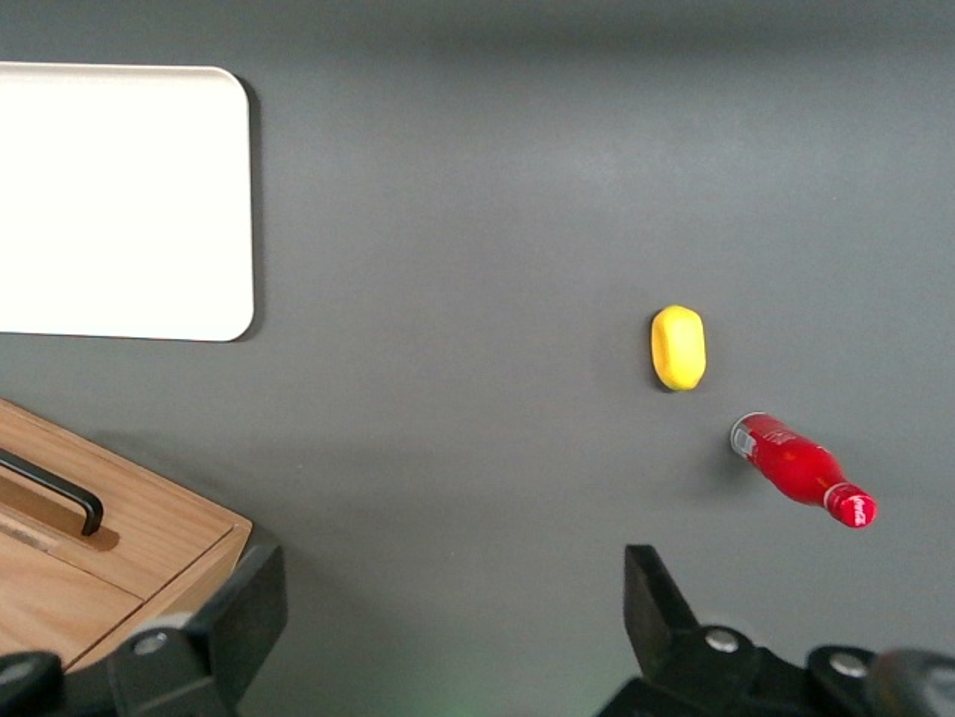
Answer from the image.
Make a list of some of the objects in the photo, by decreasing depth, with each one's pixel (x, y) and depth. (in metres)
- white tray: [126, 190], 0.567 m
- yellow soap bar: [678, 333], 0.527 m
- wooden drawer cabinet: [160, 547], 0.509 m
- red bottle: [799, 466], 0.457 m

